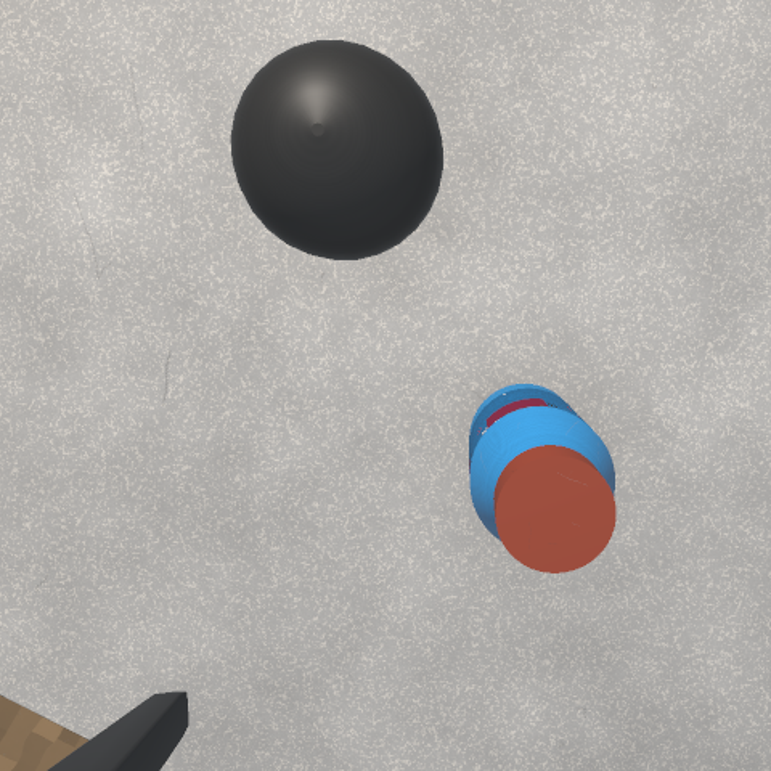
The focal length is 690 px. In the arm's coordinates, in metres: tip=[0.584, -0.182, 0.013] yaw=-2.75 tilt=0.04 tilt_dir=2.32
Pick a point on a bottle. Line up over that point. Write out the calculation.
Bottle: pixel (542, 479)
Spot straight below the gripper: (475, 478)
Gap right in the image ≈ 0.016 m
Gap up in the image ≈ 0.007 m
Image right, in the arm's axes = (cos(yaw), sin(yaw)) = (cos(-2.75), sin(-2.75)) = (-0.924, -0.382)
Image up, in the arm's axes = (-sin(yaw), cos(yaw)) = (0.382, -0.924)
Move = gap right * image right + gap up * image up = 0.016 * (-0.924, -0.382) + 0.007 * (0.382, -0.924) = (-0.012, -0.013) m
New position = tip + move = (0.584, -0.182) + (-0.012, -0.013) = (0.572, -0.195) m
Distance to move = sqrt((-0.012)^2 + (-0.013)^2) = 0.018 m
Lined up to begin with (within 0.02 m)? 0.018 < 0.02, so yes
